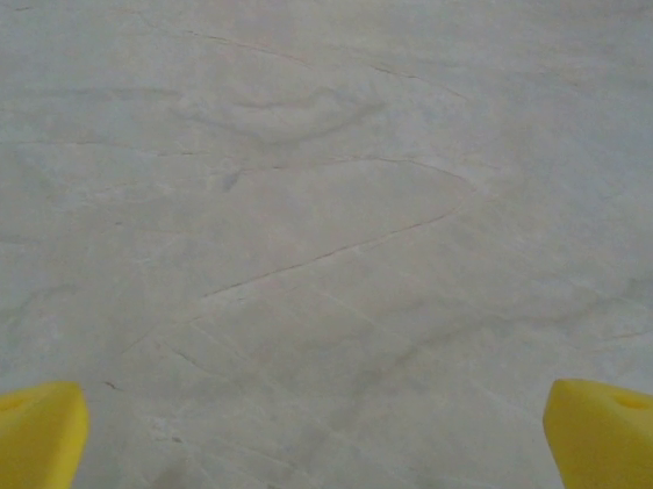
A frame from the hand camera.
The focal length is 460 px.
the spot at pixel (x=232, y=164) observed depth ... 192 mm
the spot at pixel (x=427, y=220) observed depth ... 183 mm
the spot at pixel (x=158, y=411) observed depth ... 137 mm
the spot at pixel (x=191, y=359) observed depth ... 146 mm
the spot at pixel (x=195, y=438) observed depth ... 134 mm
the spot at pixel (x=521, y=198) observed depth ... 193 mm
